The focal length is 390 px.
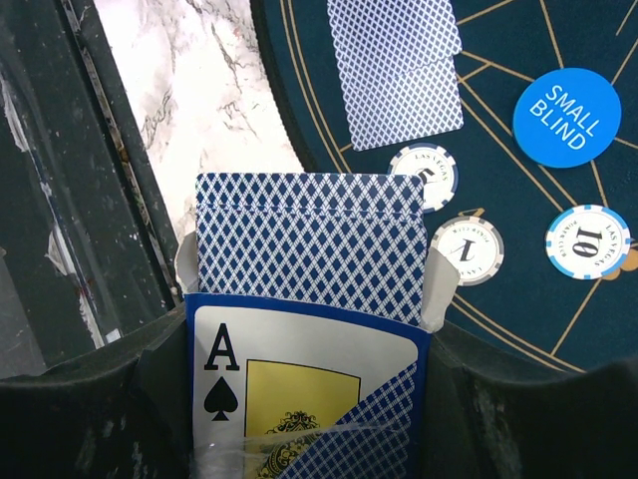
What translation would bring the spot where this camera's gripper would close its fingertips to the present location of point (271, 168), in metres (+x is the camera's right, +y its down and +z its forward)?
(-0.026, -0.067, 0.101)

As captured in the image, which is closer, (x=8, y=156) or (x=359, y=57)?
(x=359, y=57)

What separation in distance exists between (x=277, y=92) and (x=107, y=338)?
0.726 feet

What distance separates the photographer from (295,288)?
0.10 m

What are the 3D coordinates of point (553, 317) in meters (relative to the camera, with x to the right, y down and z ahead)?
(0.130, 0.042, 0.217)

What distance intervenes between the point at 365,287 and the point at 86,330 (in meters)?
0.28

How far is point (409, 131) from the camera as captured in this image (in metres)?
0.22

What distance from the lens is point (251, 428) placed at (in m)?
0.11

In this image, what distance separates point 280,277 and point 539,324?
0.18 m

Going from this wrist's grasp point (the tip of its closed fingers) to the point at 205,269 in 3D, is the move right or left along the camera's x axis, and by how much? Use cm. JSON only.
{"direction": "left", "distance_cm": 2.6}

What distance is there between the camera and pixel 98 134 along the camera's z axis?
0.28 metres

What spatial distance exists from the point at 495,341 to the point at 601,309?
5.8 cm

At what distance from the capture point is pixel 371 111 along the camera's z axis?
0.742 feet

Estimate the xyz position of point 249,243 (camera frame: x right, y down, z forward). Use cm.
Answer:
(-1.9, 0.0, 10.3)

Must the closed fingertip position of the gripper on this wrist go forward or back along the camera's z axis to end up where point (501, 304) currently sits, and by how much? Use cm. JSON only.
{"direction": "forward", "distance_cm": 7.3}

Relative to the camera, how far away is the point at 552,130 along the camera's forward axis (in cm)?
20.2

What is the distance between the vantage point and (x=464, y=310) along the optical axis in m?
0.23

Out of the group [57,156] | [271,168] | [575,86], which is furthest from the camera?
[57,156]

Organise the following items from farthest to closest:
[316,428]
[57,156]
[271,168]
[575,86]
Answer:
[57,156] → [271,168] → [575,86] → [316,428]

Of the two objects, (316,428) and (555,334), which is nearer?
(316,428)

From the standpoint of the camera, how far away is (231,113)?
252mm

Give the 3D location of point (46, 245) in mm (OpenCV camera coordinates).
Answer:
(-212, 3, 296)

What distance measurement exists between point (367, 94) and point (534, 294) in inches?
5.84

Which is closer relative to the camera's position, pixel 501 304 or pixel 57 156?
pixel 501 304

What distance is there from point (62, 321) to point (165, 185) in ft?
0.47

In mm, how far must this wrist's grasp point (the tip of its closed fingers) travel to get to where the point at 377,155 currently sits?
113

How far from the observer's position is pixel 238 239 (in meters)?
0.10
